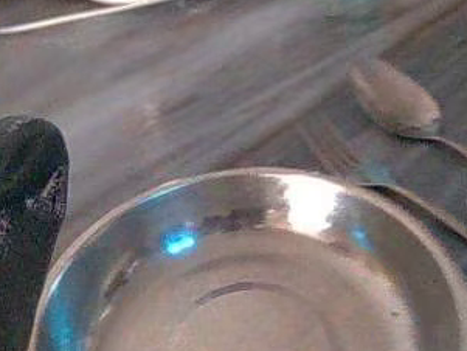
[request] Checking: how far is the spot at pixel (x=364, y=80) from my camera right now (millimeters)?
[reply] 389 millimeters
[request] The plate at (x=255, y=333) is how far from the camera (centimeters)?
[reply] 25.5 centimeters
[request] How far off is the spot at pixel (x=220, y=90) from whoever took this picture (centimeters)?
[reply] 41.3 centimeters
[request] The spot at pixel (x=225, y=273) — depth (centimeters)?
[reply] 27.5 centimeters
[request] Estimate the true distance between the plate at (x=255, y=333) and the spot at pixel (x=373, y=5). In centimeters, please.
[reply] 33.6 centimeters
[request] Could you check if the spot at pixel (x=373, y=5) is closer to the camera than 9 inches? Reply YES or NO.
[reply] NO
